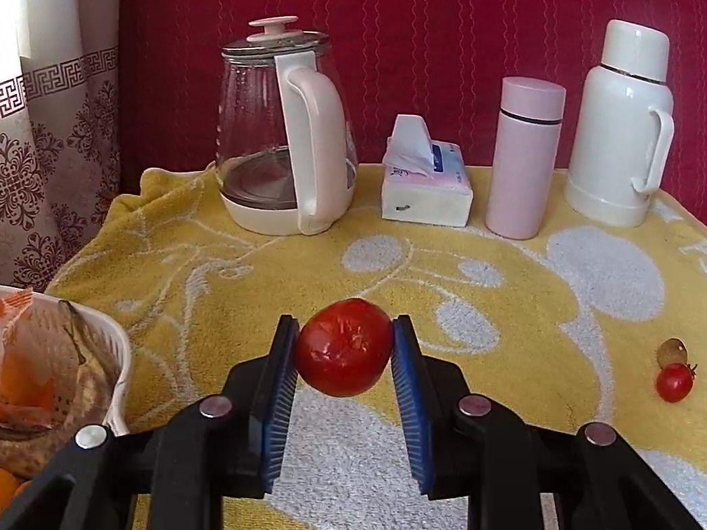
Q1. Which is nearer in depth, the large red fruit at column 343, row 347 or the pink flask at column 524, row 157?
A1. The large red fruit

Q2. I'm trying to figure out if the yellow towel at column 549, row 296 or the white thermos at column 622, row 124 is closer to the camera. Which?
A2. The yellow towel

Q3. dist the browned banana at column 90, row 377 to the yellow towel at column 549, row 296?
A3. ~13.5 in

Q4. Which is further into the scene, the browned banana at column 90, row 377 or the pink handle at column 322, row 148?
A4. The pink handle

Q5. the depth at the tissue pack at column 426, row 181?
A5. ~16.3 in

